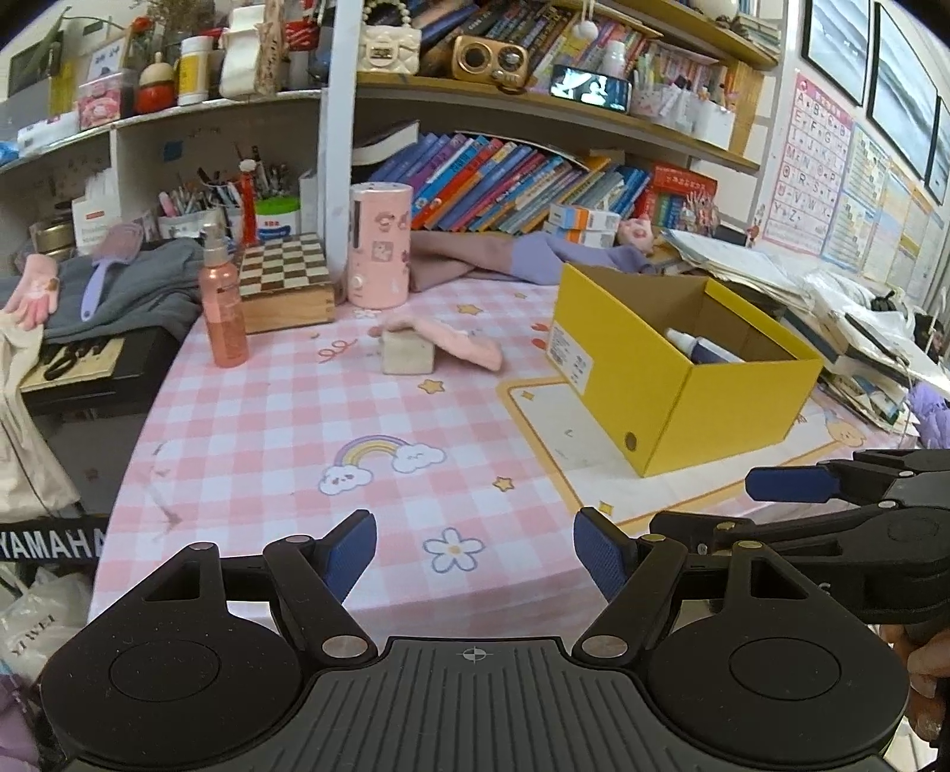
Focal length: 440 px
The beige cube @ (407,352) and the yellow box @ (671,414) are 264 millimeters apart.
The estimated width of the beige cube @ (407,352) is 54 millimeters.
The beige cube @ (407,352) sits 451 millimeters from the camera.
